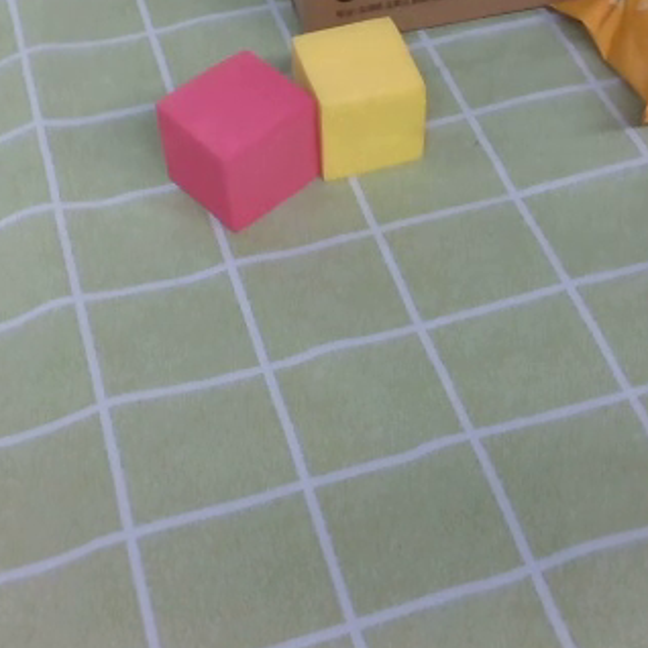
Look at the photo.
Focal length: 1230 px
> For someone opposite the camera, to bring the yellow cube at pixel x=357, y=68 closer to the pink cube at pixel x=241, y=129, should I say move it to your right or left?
Right
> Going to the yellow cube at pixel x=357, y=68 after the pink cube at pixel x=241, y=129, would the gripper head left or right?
Right
